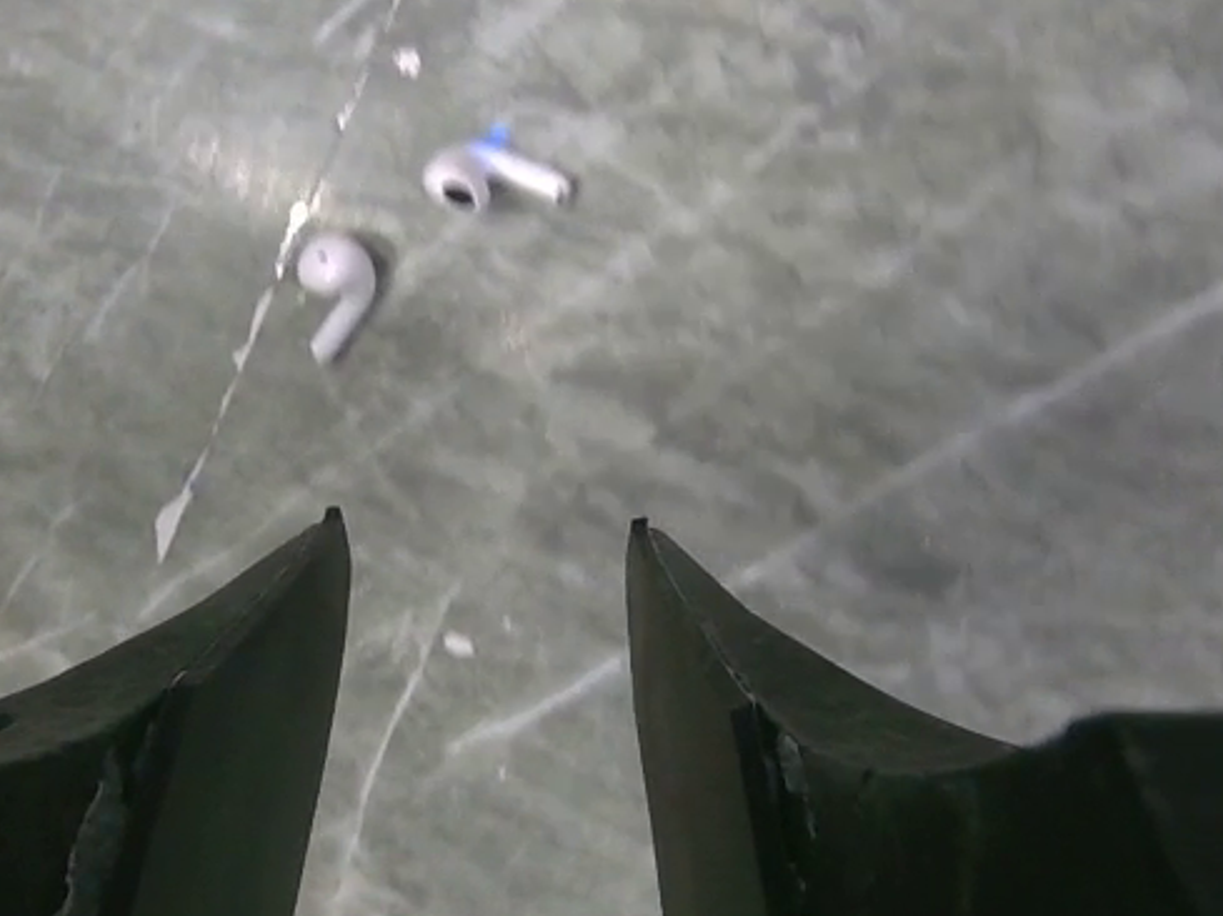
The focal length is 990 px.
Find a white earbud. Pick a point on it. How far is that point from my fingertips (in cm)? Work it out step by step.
Where the fingertips would meet: at (483, 550), depth: about 14.9 cm
White earbud: at (336, 269), depth: about 22.4 cm
Ahead = object depth - fingertip depth = 22.4 - 14.9 = 7.5 cm
Right of the fingertips: about -3.6 cm
Down from the fingertips: about -5.5 cm
Distance = sqrt(ahead^2 + right^2 + down^2) = sqrt(7.5^2 + (-3.6)^2 + (-5.5)^2) = 10.0 cm
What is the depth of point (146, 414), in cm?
26.4
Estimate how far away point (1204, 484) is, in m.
0.20
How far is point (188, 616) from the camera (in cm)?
10.5
